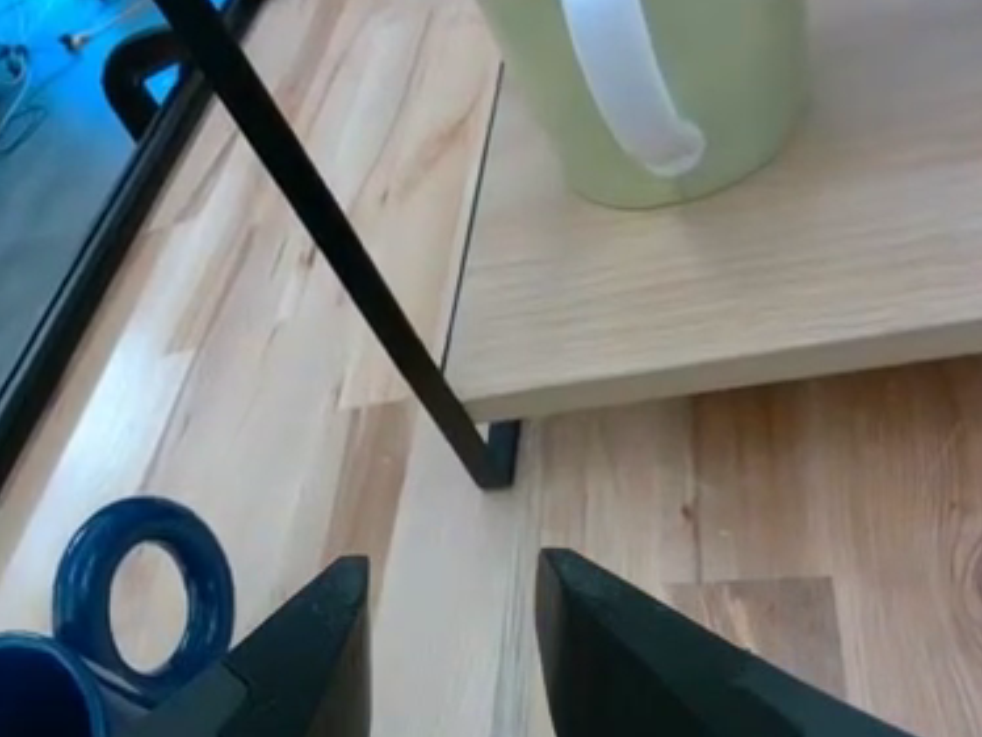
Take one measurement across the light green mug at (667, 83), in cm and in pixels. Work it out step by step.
Actual size: about 8.3 cm
Edges: (510, 83), (804, 83)
Apparent size = 804 - 510 = 294 px
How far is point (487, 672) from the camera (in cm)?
24.4
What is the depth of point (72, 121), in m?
3.541
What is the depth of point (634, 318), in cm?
23.9
